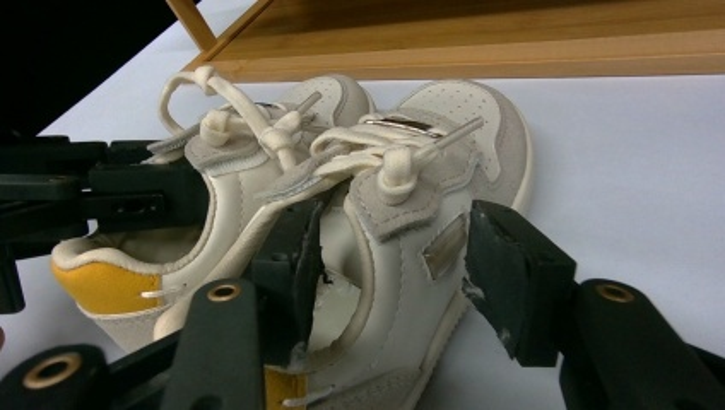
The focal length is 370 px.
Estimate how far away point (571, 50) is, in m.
0.191
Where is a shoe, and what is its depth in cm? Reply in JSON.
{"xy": [390, 234], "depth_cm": 8.4}
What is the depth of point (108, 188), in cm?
10.9
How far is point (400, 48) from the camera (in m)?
0.253
